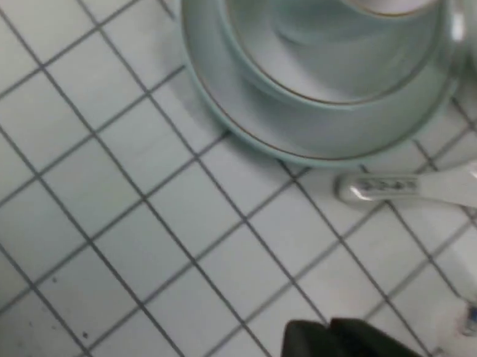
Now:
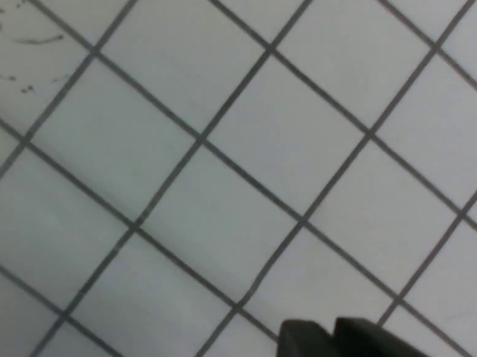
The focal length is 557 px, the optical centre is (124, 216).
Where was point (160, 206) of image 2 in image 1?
out of view
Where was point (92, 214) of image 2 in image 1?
out of view
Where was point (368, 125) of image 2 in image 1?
out of view
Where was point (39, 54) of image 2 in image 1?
out of view
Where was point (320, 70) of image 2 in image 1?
out of view
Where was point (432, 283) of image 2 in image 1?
out of view
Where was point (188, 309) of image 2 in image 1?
out of view
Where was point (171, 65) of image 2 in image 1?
out of view
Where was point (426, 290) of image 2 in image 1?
out of view
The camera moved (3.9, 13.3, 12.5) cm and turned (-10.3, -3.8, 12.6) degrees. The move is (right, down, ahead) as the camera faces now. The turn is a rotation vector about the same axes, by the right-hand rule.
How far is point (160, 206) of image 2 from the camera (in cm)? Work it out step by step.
In image 1: out of view, so can't triangulate
Estimated depth ~ 19.8 cm
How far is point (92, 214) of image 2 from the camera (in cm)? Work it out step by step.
In image 1: out of view, so can't triangulate
Estimated depth ~ 19.6 cm
